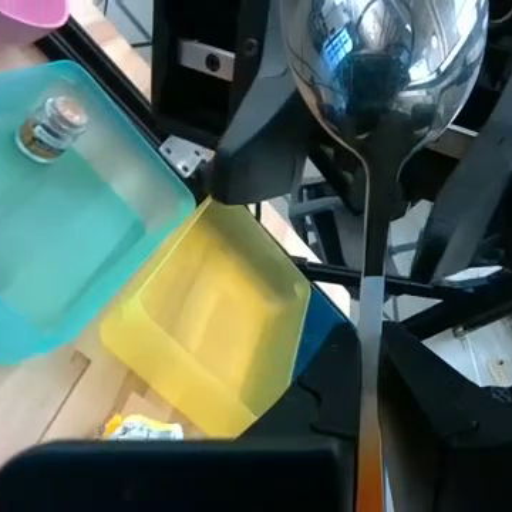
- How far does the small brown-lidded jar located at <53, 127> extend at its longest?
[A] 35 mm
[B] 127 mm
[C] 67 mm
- [C]
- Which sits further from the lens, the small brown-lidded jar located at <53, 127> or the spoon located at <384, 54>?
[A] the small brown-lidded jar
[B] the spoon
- [A]
